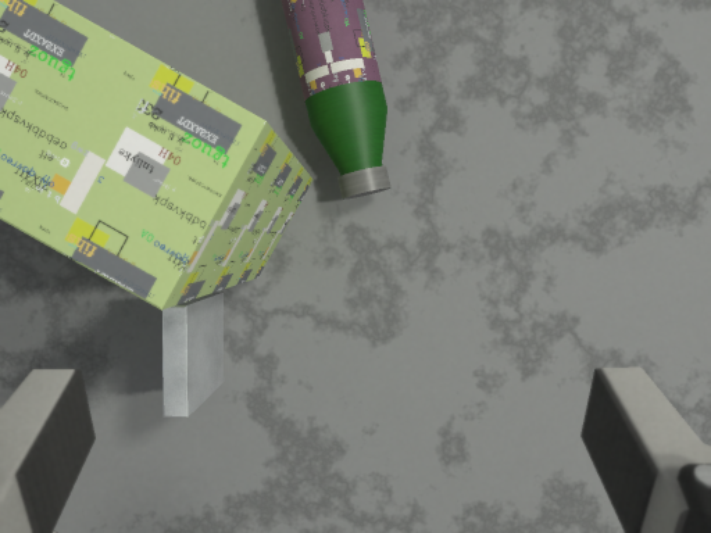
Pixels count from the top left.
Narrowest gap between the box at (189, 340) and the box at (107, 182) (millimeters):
19
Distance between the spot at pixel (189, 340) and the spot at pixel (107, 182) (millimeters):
143
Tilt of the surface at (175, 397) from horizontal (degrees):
0
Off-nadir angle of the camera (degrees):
2
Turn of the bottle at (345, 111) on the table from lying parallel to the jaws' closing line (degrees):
77
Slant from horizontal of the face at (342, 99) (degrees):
5
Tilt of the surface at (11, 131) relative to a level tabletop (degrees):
0
